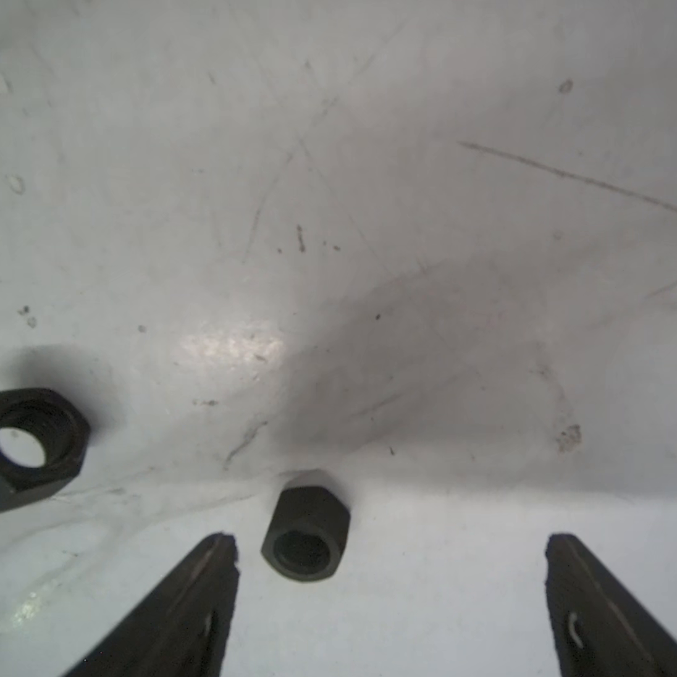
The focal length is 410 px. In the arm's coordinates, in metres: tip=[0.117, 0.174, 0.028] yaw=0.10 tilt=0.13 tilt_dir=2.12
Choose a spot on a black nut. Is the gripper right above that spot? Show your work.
Black nut: at (306, 528)
Spot straight below the gripper: (398, 492)
Error right in the picture: about -0.022 m
Error up in the picture: about -0.002 m
Picture right, in the arm's axes = (cos(yaw), sin(yaw)) = (cos(0.10), sin(0.10)) = (0.995, 0.100)
Picture up, in the arm's axes = (-sin(yaw), cos(yaw)) = (-0.100, 0.995)
Move = error right * picture right + error up * picture up = -0.022 * (0.995, 0.100) + (-0.002) * (-0.100, 0.995) = (-0.022, -0.004) m
Goal = tip + move = (0.117, 0.174) + (-0.022, -0.004) = (0.095, 0.170) m
Distance to move = sqrt((-0.022)^2 + (-0.004)^2) = 0.022 m
Lined up (within 0.02 m)? 0.022 >= 0.02, so no
